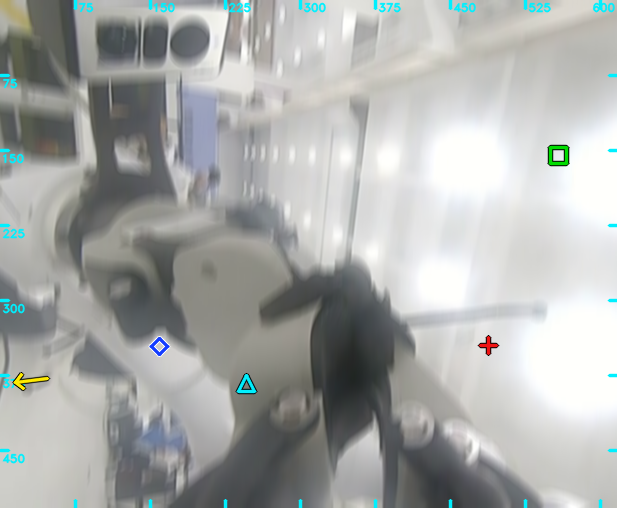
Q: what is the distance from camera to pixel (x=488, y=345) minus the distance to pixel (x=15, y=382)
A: 8.5 feet
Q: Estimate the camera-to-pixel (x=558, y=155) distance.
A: 15.5 feet
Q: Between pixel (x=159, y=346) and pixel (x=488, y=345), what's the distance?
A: 18.0 feet
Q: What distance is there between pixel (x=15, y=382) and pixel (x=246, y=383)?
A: 9.8 feet
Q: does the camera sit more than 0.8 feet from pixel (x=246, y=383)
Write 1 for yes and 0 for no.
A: 0
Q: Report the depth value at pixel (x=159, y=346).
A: 1.2 feet
